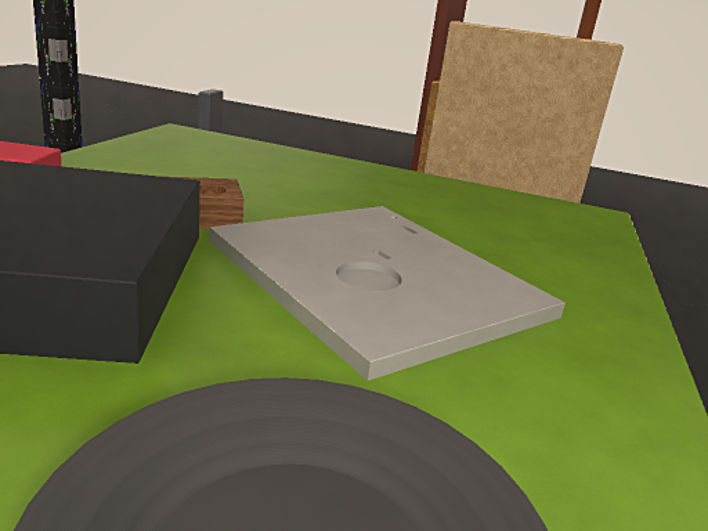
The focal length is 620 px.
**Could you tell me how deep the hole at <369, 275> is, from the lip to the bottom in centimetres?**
0.6

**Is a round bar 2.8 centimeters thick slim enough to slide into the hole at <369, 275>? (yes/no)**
Yes

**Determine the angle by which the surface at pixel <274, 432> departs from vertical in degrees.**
66

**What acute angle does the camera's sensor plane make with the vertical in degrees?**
24

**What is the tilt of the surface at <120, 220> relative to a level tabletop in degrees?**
0

